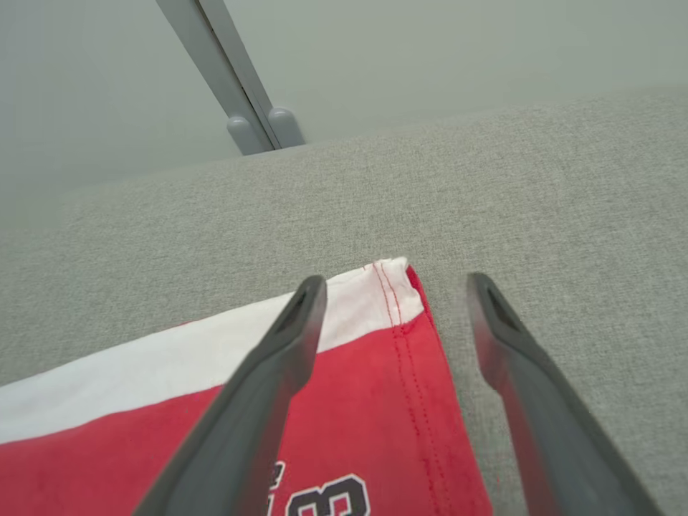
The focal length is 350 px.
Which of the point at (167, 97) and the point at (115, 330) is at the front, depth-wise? point at (115, 330)
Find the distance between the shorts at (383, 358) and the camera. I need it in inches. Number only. 6.7
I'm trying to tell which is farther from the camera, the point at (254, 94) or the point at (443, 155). point at (254, 94)
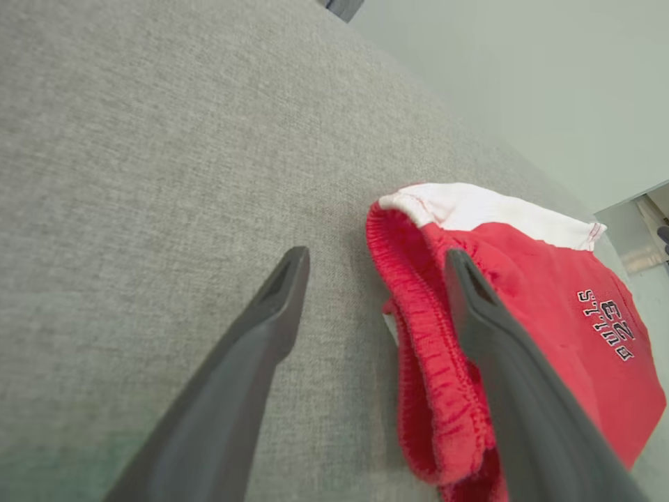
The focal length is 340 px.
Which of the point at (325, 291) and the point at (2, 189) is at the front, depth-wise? point at (2, 189)
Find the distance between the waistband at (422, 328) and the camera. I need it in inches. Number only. 4.6
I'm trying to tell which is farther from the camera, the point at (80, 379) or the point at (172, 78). point at (172, 78)
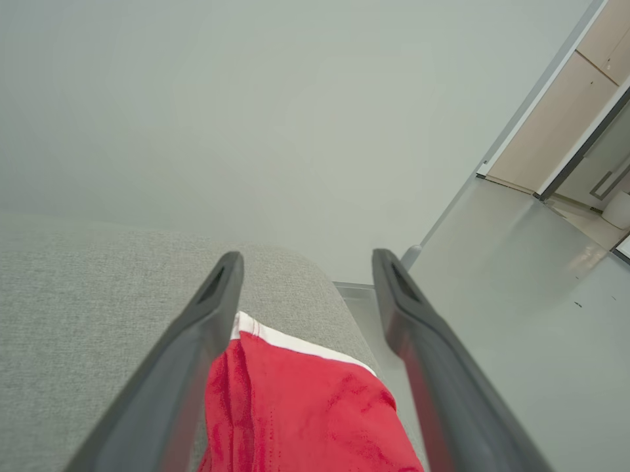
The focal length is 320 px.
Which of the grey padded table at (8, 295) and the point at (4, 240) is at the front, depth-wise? grey padded table at (8, 295)
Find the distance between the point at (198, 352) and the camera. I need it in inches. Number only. 2.8
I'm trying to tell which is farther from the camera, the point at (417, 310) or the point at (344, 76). point at (344, 76)
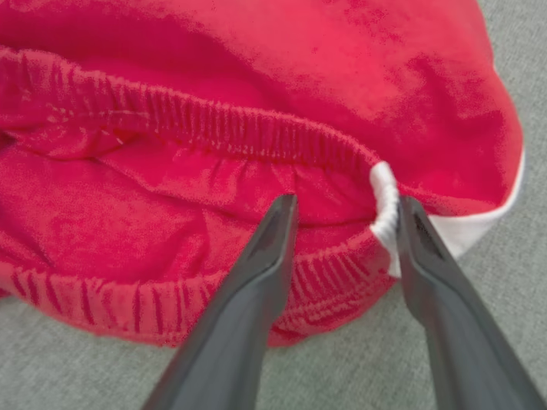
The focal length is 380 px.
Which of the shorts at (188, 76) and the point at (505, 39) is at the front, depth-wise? shorts at (188, 76)
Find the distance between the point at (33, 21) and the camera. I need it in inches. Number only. 4.9
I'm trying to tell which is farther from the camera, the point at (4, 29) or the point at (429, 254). point at (4, 29)
